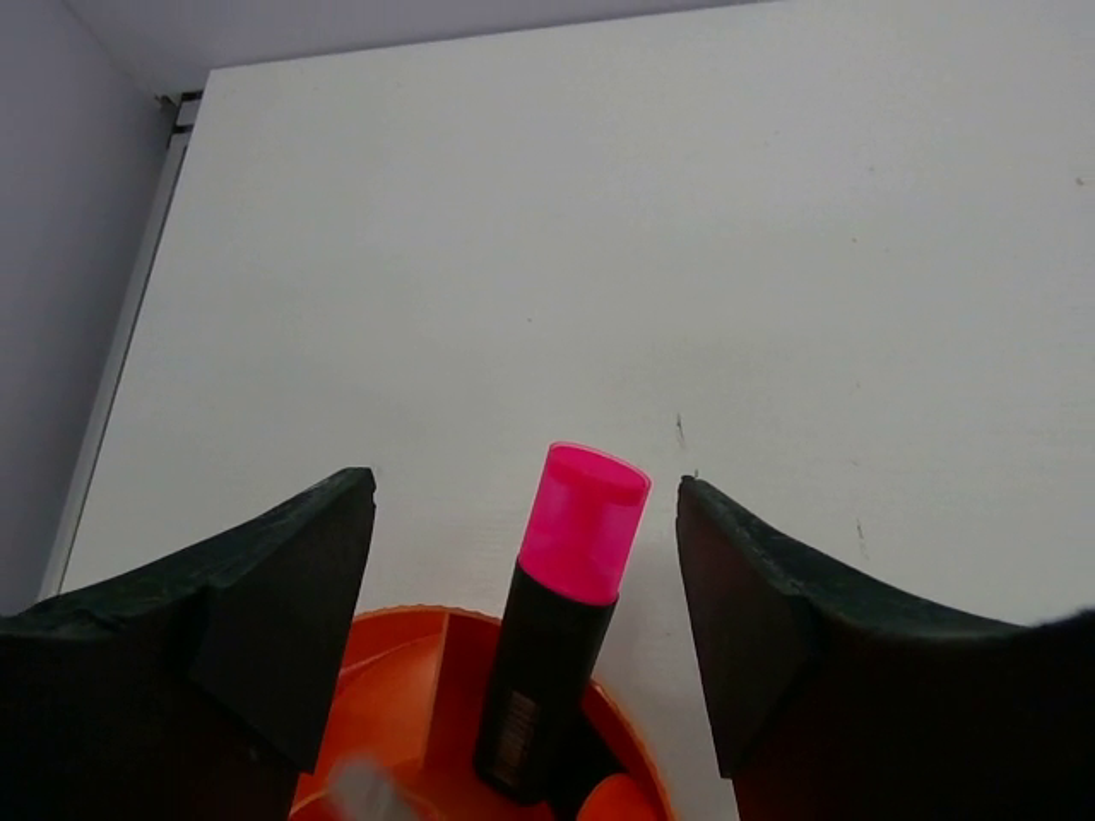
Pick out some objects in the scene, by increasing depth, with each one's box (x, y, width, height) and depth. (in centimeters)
1. pink and black marker: [474, 443, 176, 361]; 15.4 cm
2. orange bowl: [291, 605, 383, 216]; 19.0 cm

